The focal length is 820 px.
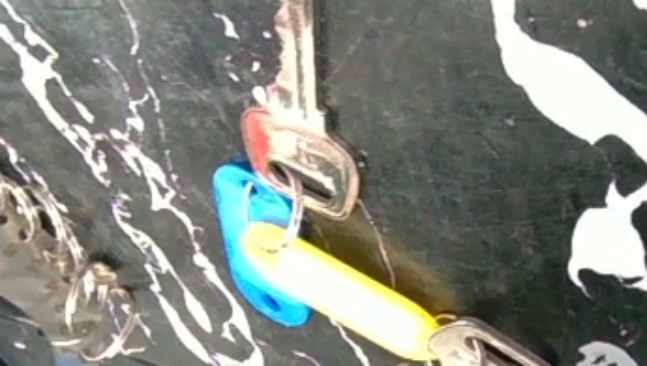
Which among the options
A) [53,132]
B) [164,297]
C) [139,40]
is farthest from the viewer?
[164,297]

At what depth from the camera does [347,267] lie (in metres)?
0.168

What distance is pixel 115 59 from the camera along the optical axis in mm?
180

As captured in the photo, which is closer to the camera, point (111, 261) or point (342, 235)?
point (342, 235)

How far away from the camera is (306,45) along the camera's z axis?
13.8cm

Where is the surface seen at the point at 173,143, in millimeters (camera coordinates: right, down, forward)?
(-31, -8, 187)

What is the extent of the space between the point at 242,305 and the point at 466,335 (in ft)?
0.254

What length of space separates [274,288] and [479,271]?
0.057 m

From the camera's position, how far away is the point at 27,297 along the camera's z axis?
0.252m

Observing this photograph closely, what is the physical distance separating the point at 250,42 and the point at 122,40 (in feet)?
0.120

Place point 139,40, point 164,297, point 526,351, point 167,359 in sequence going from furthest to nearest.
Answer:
point 167,359 > point 164,297 > point 139,40 > point 526,351

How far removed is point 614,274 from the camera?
0.125m

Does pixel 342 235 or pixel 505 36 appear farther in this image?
pixel 342 235

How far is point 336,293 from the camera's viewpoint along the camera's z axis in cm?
17.1

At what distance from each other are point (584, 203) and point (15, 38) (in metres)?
0.137

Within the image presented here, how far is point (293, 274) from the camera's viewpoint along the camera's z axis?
17.6 cm

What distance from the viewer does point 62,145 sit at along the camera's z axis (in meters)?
0.220

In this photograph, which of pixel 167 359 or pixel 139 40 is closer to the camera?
pixel 139 40

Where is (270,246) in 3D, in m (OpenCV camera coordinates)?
(-0.010, 0.014, 0.176)

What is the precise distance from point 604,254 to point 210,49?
0.262 feet

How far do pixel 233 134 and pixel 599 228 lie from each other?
0.257ft

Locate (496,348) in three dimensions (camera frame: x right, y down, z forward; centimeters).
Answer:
(3.3, 3.2, 15.2)

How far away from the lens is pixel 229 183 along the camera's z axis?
17.7 cm
